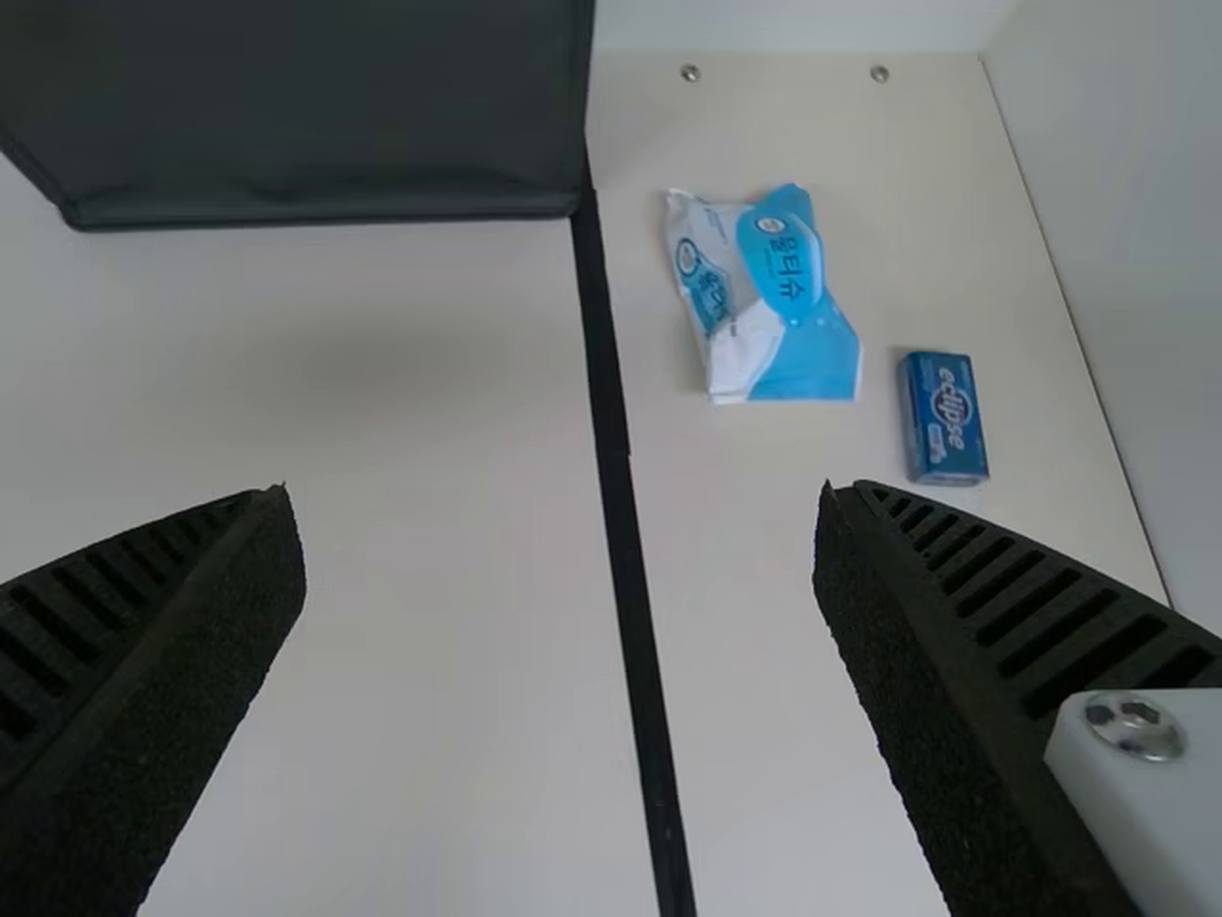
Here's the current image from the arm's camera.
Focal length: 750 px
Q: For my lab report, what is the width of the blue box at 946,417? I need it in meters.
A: about 0.042 meters
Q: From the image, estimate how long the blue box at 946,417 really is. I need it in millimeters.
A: about 80 millimeters
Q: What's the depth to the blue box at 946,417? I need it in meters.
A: about 0.430 meters
